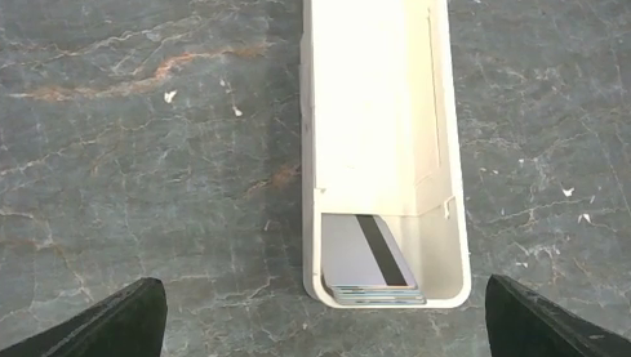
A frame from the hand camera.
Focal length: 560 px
- Point to any credit cards, then give the depth in centimetres.
- column 364, row 259, 34.3 cm
- Is pixel column 595, row 159 nearer the camera than pixel column 272, row 226 is? Answer yes or no.
- no
- Taking pixel column 125, row 240 as the reference, how far behind it is the long white tray seen at column 376, row 12 in depth? Tell me briefly.
- Just about 9.2 cm.
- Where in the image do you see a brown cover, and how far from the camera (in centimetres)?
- There isn't a brown cover in this view.
